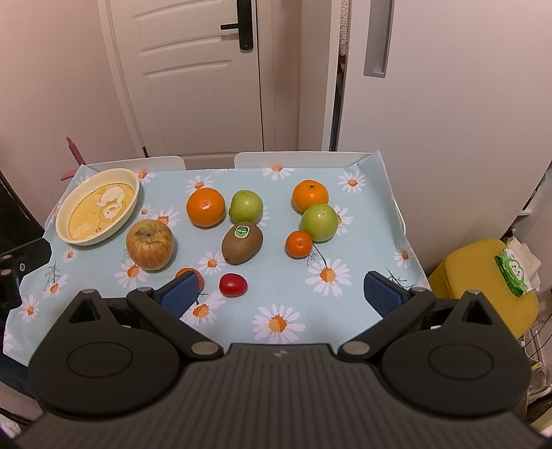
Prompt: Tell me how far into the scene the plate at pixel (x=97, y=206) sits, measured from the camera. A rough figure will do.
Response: Roughly 430 mm.

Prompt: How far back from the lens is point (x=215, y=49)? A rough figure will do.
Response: Roughly 1037 mm.

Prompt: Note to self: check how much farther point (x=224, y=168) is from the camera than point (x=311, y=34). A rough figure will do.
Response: Roughly 998 mm.

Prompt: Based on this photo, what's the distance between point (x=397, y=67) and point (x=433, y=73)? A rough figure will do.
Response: Roughly 88 mm.

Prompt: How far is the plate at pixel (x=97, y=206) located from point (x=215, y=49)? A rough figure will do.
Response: Roughly 986 mm.

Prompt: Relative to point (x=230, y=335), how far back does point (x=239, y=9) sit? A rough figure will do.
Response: Roughly 602 mm.

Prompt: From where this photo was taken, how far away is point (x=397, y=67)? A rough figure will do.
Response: Roughly 406 mm.

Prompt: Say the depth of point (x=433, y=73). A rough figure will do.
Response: Roughly 402 mm.

